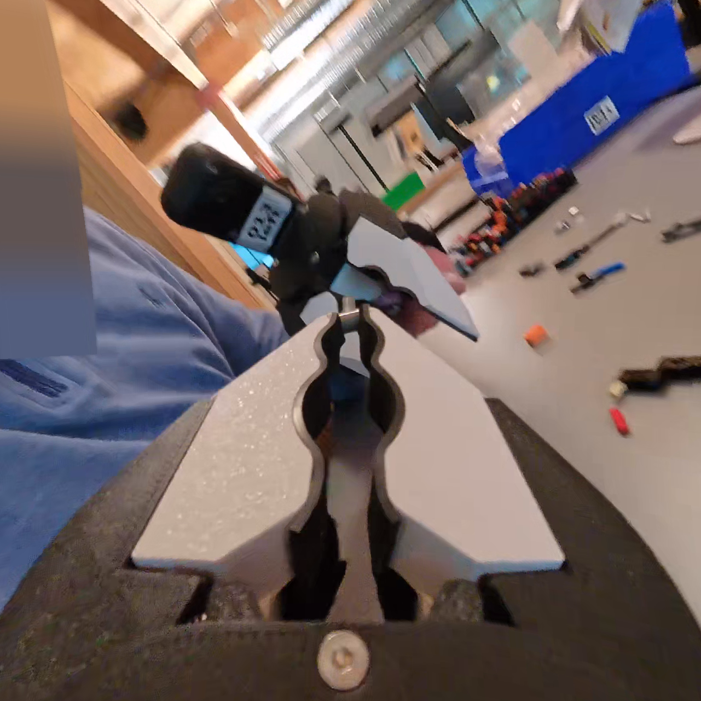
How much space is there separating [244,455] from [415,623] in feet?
0.134

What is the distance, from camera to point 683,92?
0.593m

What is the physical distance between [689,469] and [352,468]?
0.233 m

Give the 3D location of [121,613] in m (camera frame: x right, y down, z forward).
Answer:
(-0.030, 0.034, 0.057)

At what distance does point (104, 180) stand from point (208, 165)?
0.728m

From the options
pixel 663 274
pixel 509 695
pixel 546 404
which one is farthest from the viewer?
pixel 663 274

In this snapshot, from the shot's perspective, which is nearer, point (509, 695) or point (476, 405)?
point (509, 695)

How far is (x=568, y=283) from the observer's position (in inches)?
14.30

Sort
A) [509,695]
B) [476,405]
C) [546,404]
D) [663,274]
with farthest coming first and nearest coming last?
[663,274]
[546,404]
[476,405]
[509,695]

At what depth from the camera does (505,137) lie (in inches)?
25.35

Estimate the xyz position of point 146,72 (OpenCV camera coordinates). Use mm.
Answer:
(-2169, -2951, 4724)

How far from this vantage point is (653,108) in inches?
24.13

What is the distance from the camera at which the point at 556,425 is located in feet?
0.774

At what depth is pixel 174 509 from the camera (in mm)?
70

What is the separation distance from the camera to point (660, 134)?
0.502 metres

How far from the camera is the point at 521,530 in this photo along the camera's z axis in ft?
0.222

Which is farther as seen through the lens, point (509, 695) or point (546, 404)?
point (546, 404)

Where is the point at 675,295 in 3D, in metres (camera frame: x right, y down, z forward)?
(0.188, -0.031, 0.257)

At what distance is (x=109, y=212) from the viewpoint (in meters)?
0.831

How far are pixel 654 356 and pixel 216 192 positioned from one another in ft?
0.815

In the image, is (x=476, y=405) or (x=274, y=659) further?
(x=476, y=405)

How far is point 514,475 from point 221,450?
0.053 m

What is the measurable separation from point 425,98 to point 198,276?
1.673m
